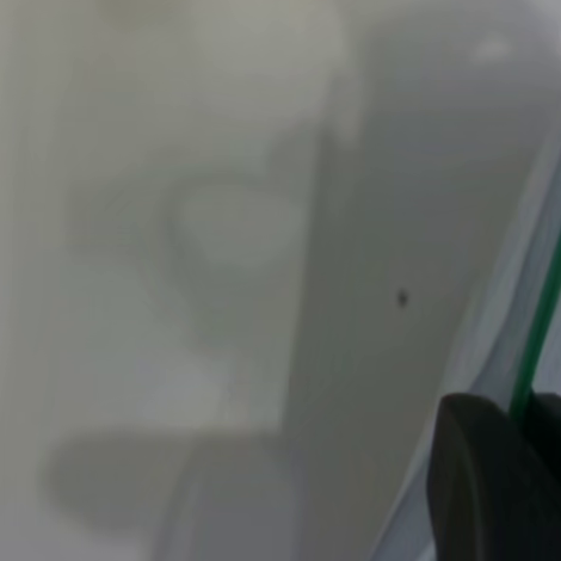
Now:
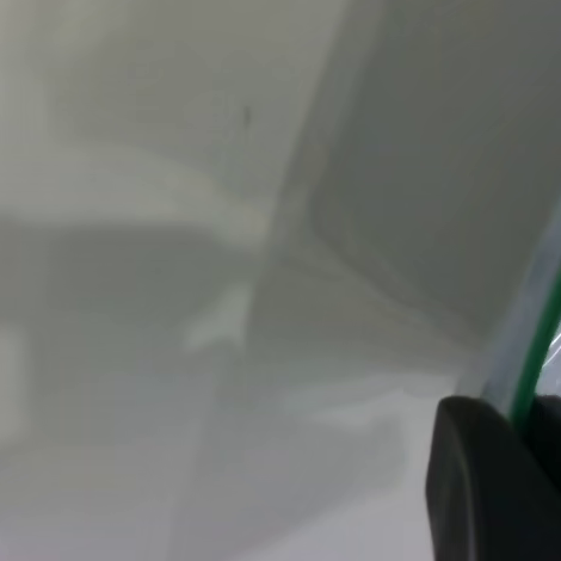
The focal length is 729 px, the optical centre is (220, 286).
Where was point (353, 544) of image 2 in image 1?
out of view
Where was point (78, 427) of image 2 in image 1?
out of view
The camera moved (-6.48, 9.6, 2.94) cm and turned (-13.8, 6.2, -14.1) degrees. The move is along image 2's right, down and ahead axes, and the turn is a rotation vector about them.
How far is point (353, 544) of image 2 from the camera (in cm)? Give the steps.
Match in image 1: out of view, so can't triangulate
Estimated depth ≈ 25.3 cm
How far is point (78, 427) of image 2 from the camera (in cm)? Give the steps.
Match in image 1: out of view, so can't triangulate
Estimated depth ≈ 23.1 cm
